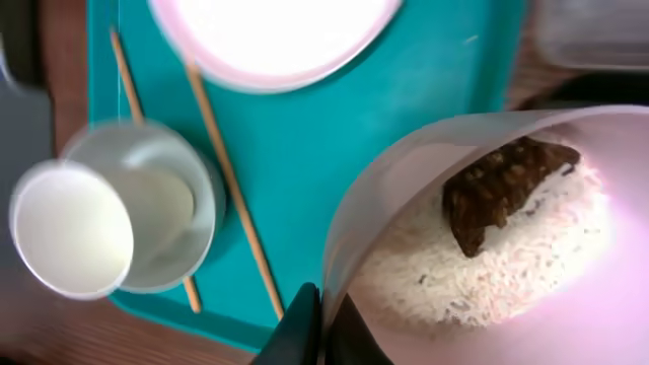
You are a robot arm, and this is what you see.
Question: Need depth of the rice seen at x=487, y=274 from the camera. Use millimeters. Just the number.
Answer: 125

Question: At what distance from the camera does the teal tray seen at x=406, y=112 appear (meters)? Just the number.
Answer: 0.22

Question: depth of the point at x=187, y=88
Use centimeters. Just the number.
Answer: 26

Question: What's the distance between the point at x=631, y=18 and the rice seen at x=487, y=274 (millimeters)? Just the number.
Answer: 170

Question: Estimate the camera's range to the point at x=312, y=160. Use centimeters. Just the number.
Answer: 24

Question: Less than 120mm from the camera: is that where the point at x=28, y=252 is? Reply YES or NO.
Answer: NO

